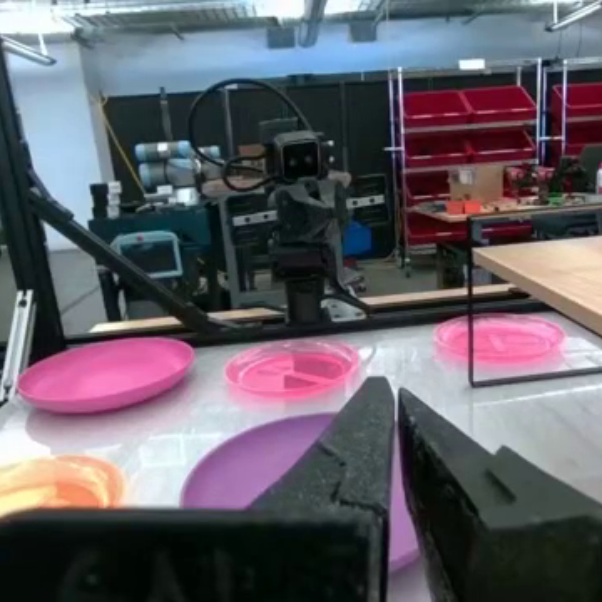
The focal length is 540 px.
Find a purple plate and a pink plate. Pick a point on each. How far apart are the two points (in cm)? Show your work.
Purple plate: pixel (236, 470), depth ≈ 42.4 cm
Pink plate: pixel (109, 375), depth ≈ 63.5 cm
Gap in the image plane ≈ 19.3 cm
Depth gap = 63.5 - 42.4 = 21.1 cm
Distance = √(gap in the image plane² + depth gap²) = √(19.3² + 21.1²) = 28.6 cm
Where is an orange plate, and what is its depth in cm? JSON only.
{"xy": [66, 482], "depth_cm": 43.0}
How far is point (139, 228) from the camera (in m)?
2.56
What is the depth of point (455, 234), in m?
3.52
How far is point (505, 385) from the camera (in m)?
0.56
